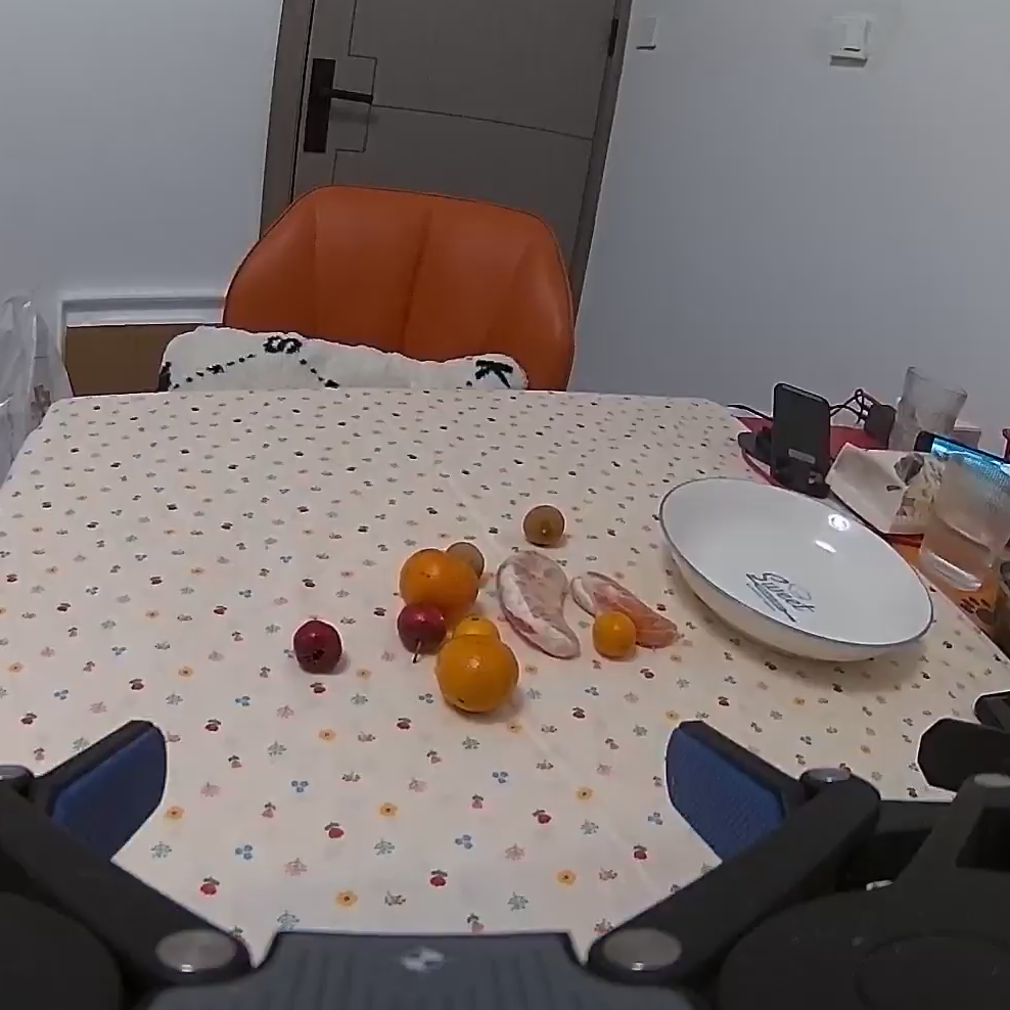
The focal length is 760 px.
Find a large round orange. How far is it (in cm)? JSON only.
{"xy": [475, 669], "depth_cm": 35.5}
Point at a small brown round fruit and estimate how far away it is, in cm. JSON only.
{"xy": [543, 525], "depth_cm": 50.3}
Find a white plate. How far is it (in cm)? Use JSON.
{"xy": [793, 571], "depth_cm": 51.6}
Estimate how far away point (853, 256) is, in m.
1.116
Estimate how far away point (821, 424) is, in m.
0.680
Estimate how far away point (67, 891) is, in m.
0.066
